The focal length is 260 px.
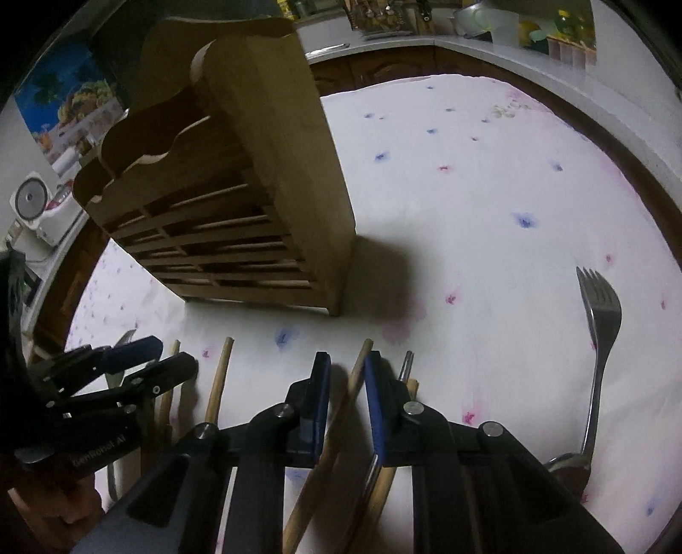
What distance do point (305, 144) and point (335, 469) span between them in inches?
5.57

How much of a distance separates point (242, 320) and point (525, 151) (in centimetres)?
28.3

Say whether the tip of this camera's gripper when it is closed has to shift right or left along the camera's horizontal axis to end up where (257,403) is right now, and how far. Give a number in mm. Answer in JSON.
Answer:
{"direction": "left", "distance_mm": 49}

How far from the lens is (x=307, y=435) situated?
0.225 ft

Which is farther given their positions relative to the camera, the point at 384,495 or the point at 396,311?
the point at 396,311

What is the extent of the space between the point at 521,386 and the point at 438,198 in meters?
0.14

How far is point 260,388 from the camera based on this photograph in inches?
5.20

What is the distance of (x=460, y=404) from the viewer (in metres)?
0.10

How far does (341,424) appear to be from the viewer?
11.2 cm

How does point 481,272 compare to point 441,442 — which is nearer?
point 441,442

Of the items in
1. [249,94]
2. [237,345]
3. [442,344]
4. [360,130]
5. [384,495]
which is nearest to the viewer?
[249,94]

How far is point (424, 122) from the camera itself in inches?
9.57

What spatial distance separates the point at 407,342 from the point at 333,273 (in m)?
0.05

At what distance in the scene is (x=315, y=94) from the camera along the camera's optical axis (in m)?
0.09

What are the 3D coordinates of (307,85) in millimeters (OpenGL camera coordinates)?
(-17, 89, -86)

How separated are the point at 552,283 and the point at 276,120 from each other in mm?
158

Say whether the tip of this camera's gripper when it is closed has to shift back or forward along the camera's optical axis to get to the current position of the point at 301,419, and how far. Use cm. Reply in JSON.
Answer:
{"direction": "back", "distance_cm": 5.5}

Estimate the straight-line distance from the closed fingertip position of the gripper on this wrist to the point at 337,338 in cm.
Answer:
1.6

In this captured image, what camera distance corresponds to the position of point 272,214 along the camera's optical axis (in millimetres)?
86

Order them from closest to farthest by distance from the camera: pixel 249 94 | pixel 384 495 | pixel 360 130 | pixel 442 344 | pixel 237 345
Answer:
1. pixel 249 94
2. pixel 384 495
3. pixel 442 344
4. pixel 237 345
5. pixel 360 130

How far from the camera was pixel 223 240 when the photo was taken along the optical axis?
109mm

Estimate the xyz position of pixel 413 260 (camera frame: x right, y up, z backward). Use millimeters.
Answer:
(39, 19, -151)

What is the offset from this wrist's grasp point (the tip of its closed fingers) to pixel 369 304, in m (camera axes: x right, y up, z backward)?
(0.012, 0.030, -0.014)

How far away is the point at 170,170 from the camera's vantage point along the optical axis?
0.07m

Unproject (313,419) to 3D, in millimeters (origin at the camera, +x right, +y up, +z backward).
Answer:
(-10, -39, -73)

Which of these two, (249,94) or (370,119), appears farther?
(370,119)

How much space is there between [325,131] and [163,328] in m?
0.19
